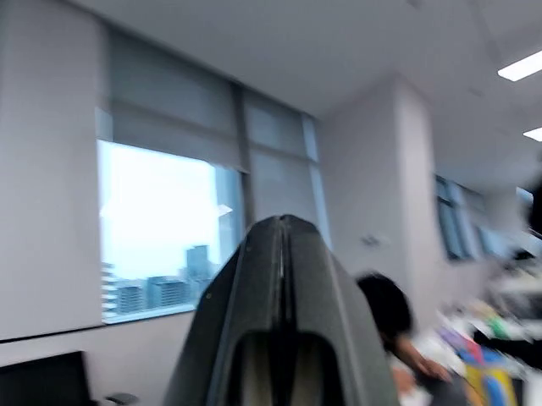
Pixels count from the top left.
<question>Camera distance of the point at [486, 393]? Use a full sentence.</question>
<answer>Along the camera's viewing axis, the point at [486, 393] is 556 millimetres out.</answer>
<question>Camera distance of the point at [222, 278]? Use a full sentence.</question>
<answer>Along the camera's viewing axis, the point at [222, 278] is 64 millimetres out.</answer>
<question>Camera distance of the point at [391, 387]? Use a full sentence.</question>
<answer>Along the camera's viewing axis, the point at [391, 387] is 50 millimetres out.</answer>
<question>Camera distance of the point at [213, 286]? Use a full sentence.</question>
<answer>Along the camera's viewing axis, the point at [213, 286] is 64 millimetres out.</answer>
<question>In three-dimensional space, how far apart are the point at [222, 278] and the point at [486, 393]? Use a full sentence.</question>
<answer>The distance separating the point at [222, 278] and the point at [486, 393] is roughly 785 millimetres.</answer>
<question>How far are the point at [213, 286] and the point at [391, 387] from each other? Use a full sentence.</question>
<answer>Between the point at [213, 286] and the point at [391, 387], the distance is 43 millimetres.</answer>
